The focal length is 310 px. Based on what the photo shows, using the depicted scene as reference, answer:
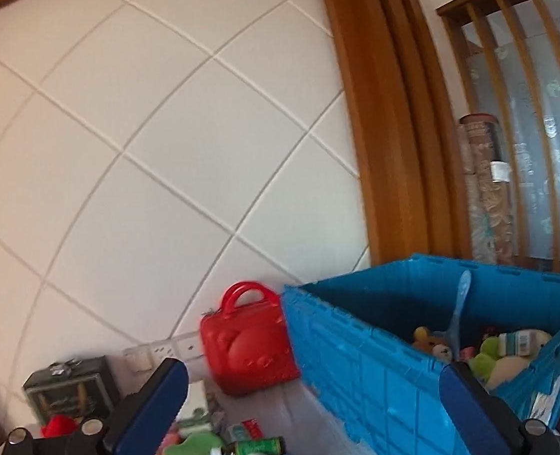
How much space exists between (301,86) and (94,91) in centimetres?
66.2

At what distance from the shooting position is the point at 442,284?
26.81 inches

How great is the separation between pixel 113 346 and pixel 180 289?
262 mm

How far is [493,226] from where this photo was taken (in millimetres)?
1115

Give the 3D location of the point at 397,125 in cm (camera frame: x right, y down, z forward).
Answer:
(38.3, -35.5, 94.5)

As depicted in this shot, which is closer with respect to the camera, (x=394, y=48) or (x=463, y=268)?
(x=463, y=268)

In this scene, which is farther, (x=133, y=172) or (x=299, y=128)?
(x=299, y=128)

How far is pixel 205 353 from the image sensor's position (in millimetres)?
724

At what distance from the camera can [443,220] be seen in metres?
1.006

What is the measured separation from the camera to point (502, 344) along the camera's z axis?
14.38 inches

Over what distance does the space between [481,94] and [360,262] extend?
1.204m

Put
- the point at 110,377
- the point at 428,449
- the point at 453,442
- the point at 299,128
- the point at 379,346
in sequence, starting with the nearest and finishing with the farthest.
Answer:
1. the point at 453,442
2. the point at 428,449
3. the point at 379,346
4. the point at 110,377
5. the point at 299,128

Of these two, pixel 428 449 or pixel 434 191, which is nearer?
pixel 428 449

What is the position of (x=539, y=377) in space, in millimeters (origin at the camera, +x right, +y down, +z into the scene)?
(264, 143, 202)

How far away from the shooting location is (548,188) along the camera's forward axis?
1.044m

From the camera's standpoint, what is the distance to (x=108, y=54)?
2.421ft

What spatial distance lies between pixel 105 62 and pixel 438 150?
1169 mm

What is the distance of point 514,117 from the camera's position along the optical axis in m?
1.151

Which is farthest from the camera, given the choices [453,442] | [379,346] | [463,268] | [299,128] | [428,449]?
[299,128]

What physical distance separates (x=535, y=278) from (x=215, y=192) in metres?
0.811

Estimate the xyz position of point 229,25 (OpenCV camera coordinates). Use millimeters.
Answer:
(-187, -694, 880)

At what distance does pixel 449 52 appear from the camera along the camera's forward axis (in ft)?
4.308

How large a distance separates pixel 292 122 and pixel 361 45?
15.98 inches
